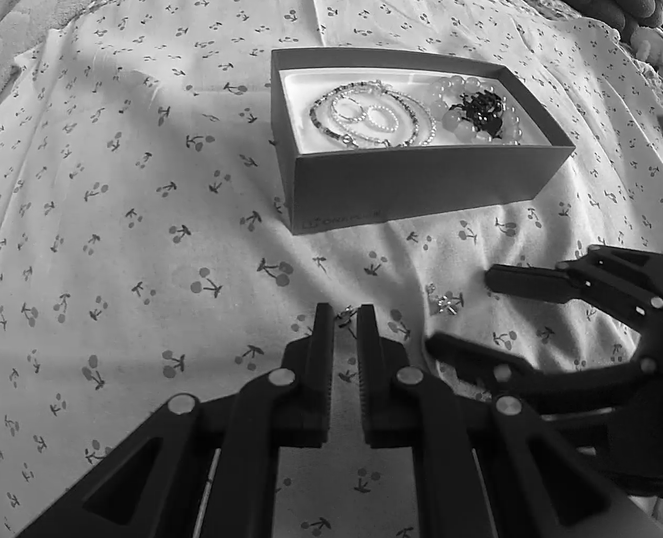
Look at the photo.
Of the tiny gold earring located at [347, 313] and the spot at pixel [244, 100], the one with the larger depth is the spot at pixel [244, 100].
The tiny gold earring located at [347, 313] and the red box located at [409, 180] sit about seven centimetres from each other.
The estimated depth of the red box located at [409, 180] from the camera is fifteen centimetres.
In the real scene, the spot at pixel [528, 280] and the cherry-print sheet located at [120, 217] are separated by twenty-three centimetres, point to point.
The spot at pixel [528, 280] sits fifteen centimetres from the camera.
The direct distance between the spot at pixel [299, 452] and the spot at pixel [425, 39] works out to thirty-seven centimetres.
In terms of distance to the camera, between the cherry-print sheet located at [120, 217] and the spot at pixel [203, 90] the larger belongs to the spot at pixel [203, 90].
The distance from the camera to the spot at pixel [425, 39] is twenty-seven centimetres.
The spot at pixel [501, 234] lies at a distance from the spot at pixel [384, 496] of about sixteen centimetres.
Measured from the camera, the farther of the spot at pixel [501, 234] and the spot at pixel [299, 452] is the spot at pixel [501, 234].
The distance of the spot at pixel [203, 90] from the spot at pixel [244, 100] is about three centimetres.
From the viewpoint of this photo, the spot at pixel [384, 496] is twelve centimetres away.
